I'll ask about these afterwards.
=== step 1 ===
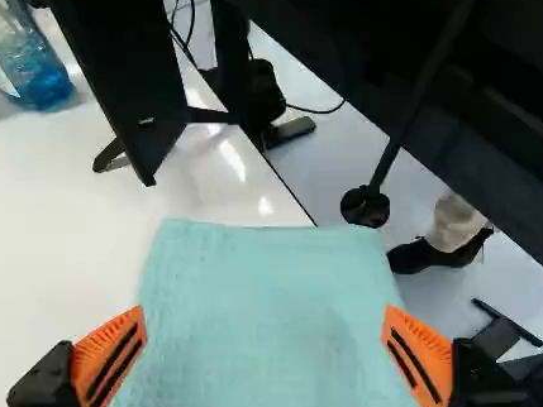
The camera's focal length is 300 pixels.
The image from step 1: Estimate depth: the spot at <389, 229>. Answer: 117.3 centimeters.
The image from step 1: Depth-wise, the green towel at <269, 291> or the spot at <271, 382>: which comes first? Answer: The spot at <271, 382>.
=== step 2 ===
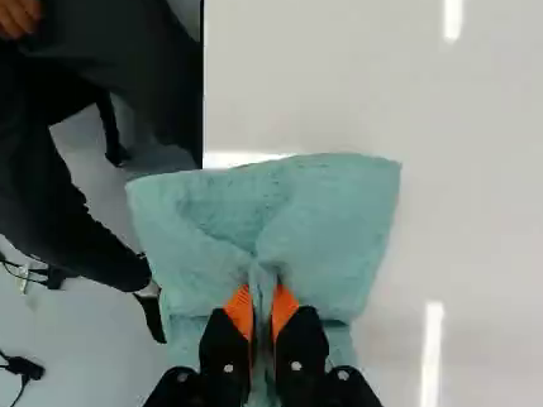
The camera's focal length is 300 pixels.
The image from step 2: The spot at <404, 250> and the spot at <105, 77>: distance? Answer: 45.3 centimeters.
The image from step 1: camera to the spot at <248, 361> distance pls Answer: 18.4 centimeters.
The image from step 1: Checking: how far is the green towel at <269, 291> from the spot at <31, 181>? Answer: 25.4 centimeters.
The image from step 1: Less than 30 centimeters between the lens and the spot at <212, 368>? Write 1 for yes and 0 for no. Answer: 1
